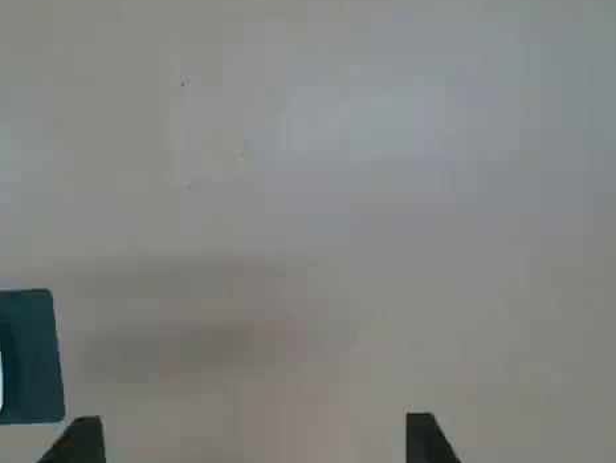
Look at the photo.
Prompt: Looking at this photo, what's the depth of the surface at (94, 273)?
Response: The surface at (94, 273) sits about 59.6 centimeters away.

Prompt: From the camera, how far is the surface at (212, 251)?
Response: 59.6 centimeters from the camera.

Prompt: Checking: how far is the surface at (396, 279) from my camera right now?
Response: Roughly 60.7 centimeters from the viewpoint.

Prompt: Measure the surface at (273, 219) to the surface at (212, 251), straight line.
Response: About 8.0 centimeters.

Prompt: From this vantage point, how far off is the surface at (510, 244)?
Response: 60.8 centimeters.

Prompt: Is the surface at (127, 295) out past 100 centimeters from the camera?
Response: no

